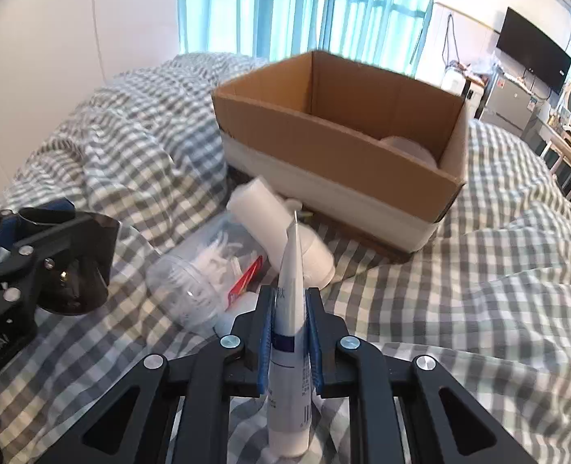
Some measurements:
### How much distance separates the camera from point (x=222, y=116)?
209mm

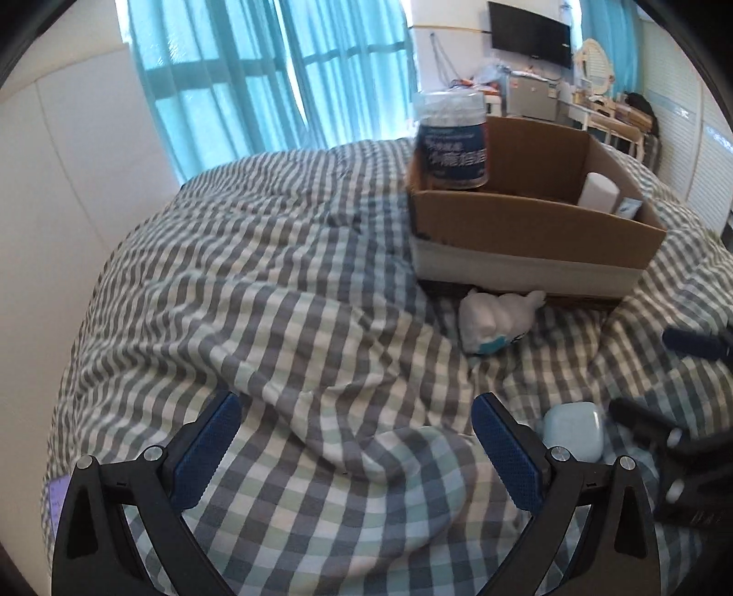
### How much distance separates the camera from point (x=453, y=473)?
109mm

